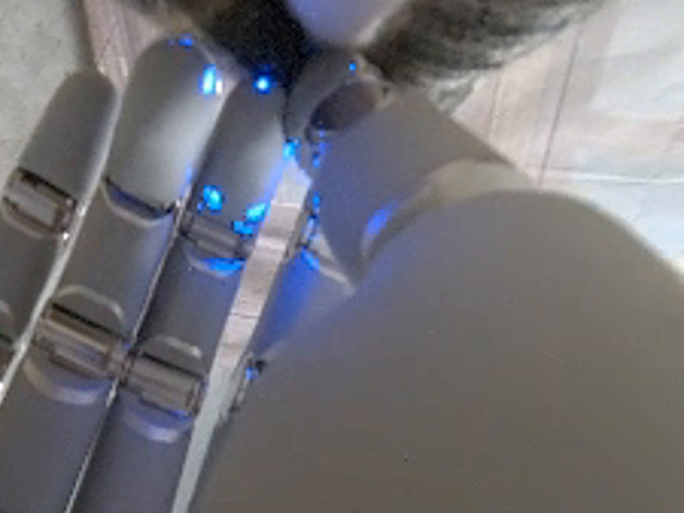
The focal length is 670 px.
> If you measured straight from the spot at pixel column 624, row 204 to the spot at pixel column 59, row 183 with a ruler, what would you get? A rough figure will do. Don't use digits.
seven hundred millimetres
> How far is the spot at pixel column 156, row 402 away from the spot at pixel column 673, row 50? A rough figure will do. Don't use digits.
six hundred forty-six millimetres
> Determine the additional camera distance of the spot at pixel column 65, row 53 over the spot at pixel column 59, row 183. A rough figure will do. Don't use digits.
seven hundred eight millimetres
